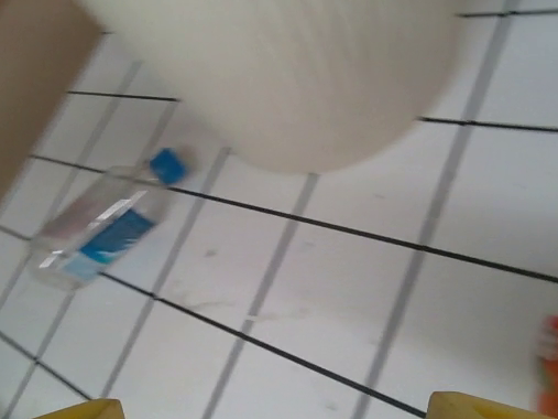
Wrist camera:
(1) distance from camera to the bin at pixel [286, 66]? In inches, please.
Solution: 9.4 inches
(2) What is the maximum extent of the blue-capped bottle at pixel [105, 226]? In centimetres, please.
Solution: 18.8 centimetres
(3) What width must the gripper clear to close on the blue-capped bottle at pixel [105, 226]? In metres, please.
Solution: 0.067 metres
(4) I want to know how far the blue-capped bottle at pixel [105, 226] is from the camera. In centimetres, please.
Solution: 37.4 centimetres
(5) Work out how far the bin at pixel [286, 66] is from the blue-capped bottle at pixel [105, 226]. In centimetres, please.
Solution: 21.6 centimetres
